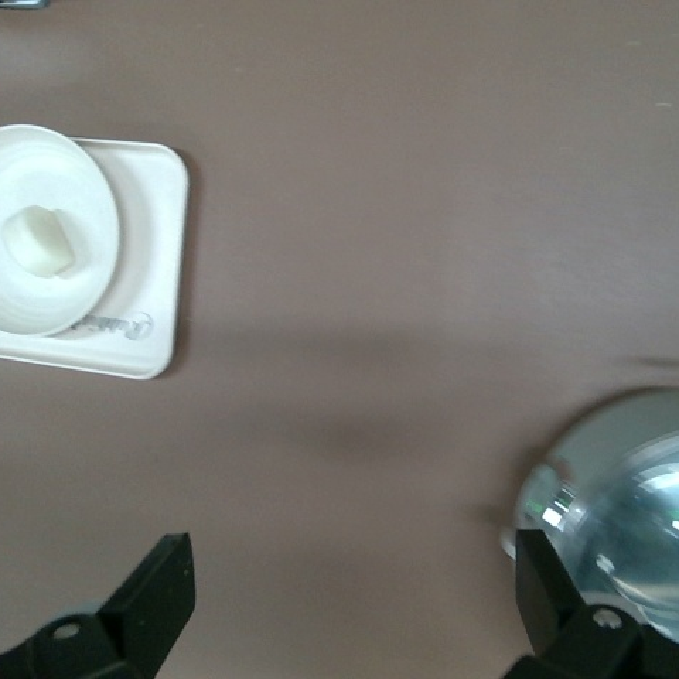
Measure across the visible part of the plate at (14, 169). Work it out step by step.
Real span ≈ 19.9 cm
Opposite edges: (27, 126), (27, 334)
Apparent span = 334 - 126 = 208 px
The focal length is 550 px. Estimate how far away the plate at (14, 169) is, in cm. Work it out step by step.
Distance = focal length * real span / apparent span = 550 * 19.9 / 208 = 52.6 cm
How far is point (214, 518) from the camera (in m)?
0.525
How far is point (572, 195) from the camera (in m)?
0.454
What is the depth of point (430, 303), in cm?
47.9
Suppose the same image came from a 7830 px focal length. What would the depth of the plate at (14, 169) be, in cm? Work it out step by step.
Distance = focal length * real span / apparent span = 7830 * 19.9 / 208 = 749.1 cm
